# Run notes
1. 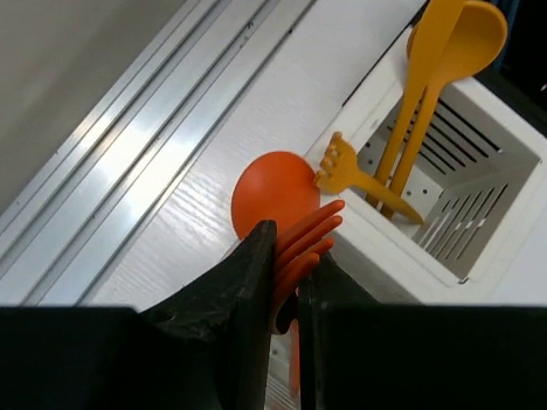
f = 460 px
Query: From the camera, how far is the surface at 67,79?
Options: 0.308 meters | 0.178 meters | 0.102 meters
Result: 0.308 meters
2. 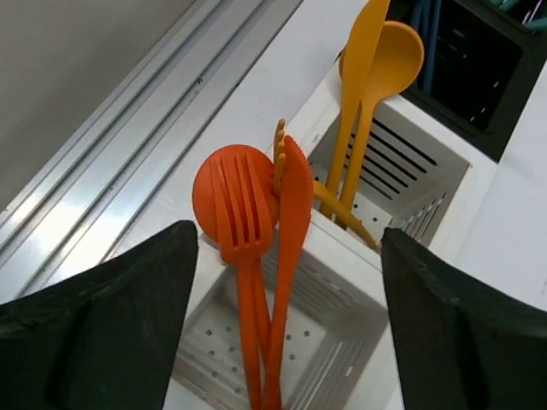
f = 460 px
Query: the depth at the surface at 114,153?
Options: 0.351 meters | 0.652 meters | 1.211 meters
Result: 0.351 meters
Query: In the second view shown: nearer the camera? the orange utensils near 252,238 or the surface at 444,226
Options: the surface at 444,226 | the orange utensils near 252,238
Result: the orange utensils near 252,238
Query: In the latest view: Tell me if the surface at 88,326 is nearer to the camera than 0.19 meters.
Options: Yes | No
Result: Yes
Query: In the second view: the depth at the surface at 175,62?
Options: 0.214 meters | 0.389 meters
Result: 0.389 meters
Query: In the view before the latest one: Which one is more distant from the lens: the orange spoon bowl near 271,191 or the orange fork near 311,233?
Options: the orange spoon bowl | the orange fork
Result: the orange spoon bowl
